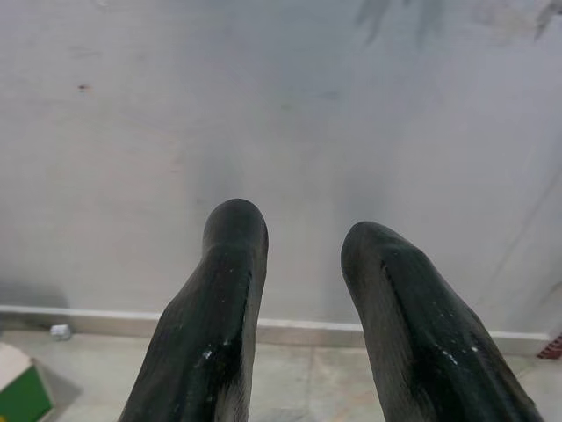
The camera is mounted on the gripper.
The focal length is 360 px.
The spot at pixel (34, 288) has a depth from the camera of 83.3 centimeters.
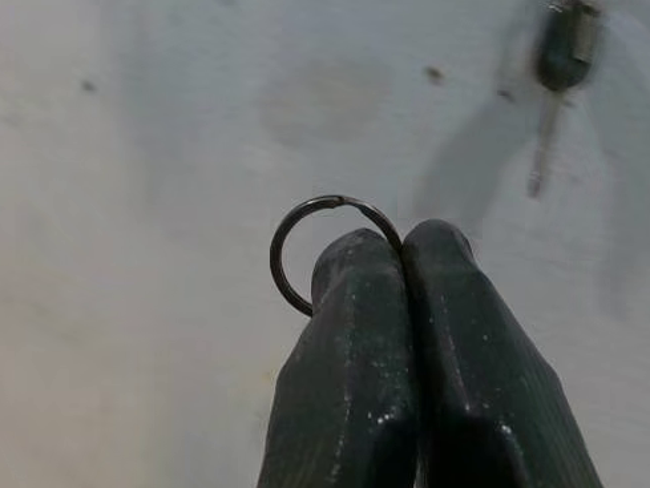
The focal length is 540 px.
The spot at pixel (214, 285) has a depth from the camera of 33.0 centimeters.
